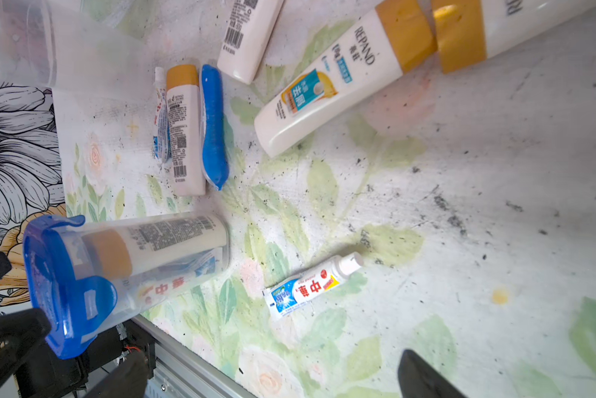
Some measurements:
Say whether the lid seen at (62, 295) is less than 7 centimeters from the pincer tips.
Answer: No
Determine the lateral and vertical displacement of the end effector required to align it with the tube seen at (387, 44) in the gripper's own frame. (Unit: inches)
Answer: Right by 2.5 inches; up by 4.1 inches
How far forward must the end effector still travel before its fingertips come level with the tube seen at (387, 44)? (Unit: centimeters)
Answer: About 10.4 centimeters
